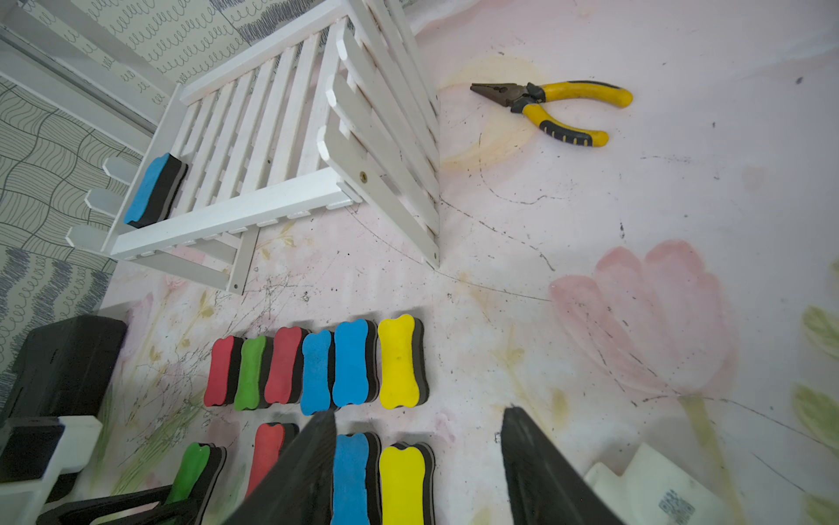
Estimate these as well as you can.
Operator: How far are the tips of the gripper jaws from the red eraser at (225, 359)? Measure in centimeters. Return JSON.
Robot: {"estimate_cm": 33.9}
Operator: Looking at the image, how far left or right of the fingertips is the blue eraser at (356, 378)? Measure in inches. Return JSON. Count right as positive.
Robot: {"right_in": -2.1}
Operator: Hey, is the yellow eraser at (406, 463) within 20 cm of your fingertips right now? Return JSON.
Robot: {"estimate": true}
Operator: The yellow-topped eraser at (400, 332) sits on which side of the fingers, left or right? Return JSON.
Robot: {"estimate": "left"}
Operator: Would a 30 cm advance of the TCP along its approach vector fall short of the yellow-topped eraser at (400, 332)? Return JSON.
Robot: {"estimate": false}
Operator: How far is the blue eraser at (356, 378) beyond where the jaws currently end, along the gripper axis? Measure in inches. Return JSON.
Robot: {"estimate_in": 5.0}
